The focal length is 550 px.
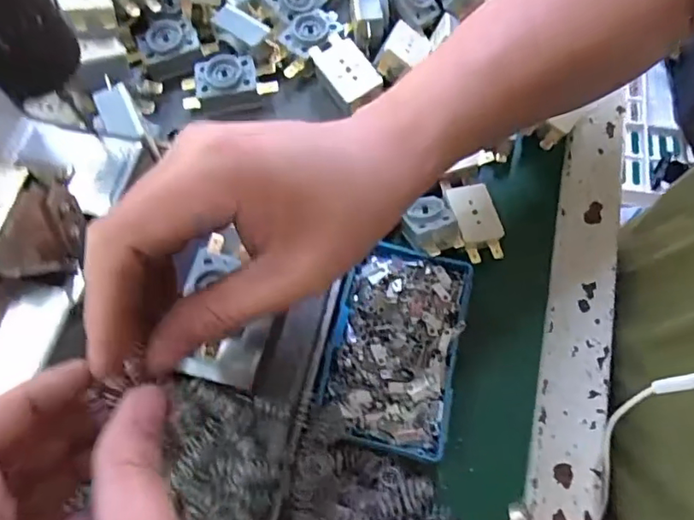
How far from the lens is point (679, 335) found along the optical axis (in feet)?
0.938

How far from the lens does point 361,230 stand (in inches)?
7.74

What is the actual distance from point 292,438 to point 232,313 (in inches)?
4.47

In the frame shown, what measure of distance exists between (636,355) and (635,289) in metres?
0.046

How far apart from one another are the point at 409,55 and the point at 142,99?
16.7cm

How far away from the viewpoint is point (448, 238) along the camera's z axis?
1.059 ft

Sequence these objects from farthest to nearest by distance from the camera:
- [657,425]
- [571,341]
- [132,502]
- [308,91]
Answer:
1. [308,91]
2. [571,341]
3. [657,425]
4. [132,502]

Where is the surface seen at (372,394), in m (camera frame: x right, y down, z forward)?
(0.014, 0.073, 0.293)

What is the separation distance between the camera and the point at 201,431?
0.258 m

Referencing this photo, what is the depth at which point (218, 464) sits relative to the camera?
0.257 meters

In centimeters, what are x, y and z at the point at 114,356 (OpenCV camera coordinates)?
(-7.1, 3.0, 16.8)

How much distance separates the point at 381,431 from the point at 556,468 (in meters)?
0.100

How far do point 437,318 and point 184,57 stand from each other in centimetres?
22.7

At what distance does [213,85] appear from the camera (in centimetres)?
33.3

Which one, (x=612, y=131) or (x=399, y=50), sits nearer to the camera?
(x=399, y=50)

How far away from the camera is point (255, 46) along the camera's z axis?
341mm

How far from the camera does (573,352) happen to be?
0.319 metres

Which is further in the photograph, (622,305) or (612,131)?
(612,131)

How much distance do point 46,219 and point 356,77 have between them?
193 mm

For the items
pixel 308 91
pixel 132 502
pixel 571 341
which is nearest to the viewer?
pixel 132 502

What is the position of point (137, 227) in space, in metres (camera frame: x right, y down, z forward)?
(-0.061, -0.009, 0.162)

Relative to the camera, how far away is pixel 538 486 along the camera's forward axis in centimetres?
29.0
